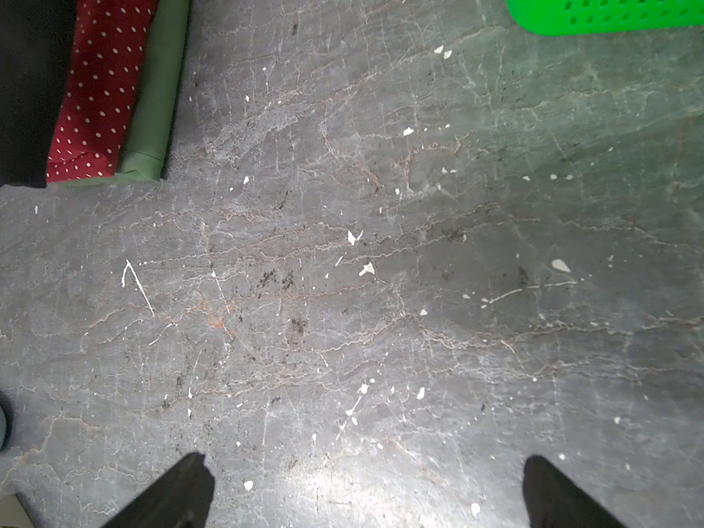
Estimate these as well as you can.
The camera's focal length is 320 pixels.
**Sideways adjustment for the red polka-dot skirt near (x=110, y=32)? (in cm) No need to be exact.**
In the left-right direction, the red polka-dot skirt near (x=110, y=32) is displaced from the claw by 21 cm to the left.

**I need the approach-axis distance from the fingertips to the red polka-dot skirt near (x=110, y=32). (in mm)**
Only counting the approach direction, the red polka-dot skirt near (x=110, y=32) is forward of the fingertip plane by 251 mm.

